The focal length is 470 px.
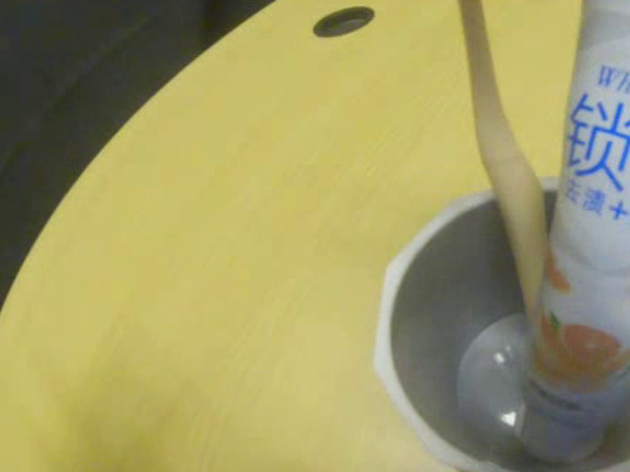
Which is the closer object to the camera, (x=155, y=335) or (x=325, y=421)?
(x=325, y=421)

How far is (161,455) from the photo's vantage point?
0.695 feet

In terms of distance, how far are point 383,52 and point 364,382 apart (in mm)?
255

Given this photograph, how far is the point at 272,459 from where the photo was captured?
18.7 centimetres

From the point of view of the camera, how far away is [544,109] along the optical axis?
238mm

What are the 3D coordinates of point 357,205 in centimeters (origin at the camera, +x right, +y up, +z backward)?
(2.2, 1.8, -24.4)

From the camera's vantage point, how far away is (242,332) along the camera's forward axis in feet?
0.752

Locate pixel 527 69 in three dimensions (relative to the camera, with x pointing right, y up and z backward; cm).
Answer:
(12.1, 12.5, -26.3)

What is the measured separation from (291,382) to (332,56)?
0.860ft

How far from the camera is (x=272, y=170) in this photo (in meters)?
0.285

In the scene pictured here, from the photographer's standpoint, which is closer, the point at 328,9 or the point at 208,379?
the point at 208,379

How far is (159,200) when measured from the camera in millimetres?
318

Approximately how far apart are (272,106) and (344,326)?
0.196 meters

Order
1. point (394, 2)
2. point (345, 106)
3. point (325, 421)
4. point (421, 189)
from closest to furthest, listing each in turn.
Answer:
1. point (325, 421)
2. point (421, 189)
3. point (345, 106)
4. point (394, 2)

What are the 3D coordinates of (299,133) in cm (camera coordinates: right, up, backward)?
(-1.4, 7.2, -29.6)

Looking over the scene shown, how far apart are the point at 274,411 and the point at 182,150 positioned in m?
0.226

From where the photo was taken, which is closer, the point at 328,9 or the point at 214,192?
the point at 214,192

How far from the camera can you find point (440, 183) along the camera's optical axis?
0.764 ft

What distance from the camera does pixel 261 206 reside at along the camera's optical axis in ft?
0.888

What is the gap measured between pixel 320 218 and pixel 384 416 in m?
0.118

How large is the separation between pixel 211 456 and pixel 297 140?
20.4cm

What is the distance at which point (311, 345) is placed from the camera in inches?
8.26

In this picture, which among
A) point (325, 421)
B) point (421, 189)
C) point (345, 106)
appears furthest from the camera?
point (345, 106)
